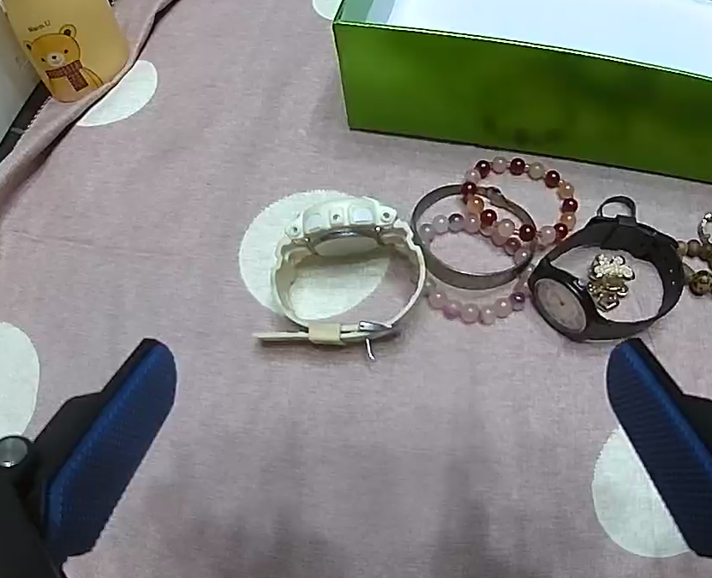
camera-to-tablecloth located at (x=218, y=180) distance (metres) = 0.273
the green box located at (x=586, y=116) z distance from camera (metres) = 0.225
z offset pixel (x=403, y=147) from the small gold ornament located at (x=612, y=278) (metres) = 0.054
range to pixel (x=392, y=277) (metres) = 0.241
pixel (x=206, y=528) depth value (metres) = 0.198
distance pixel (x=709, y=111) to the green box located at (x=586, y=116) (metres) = 0.063
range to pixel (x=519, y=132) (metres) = 0.248
